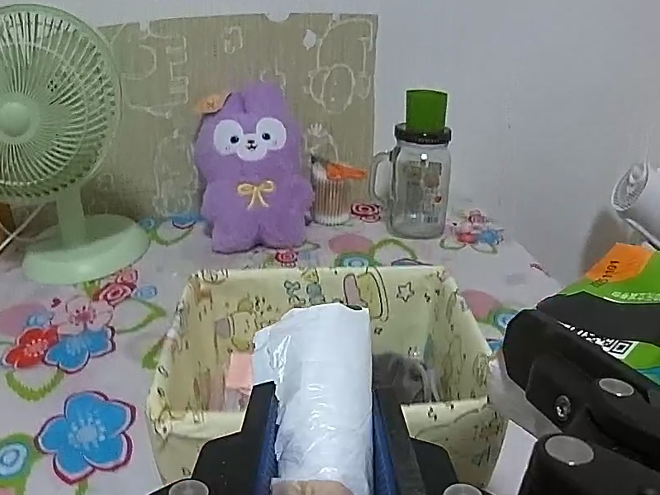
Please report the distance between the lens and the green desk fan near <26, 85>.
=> Close to 39.8 centimetres.
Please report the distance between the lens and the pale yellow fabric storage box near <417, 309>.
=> Close to 38.0 centimetres.
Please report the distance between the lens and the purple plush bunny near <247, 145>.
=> Close to 59.6 centimetres.
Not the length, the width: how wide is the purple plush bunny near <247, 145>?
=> My estimate is 12.7 centimetres.
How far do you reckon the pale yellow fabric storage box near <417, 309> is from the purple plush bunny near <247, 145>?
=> About 32.3 centimetres.
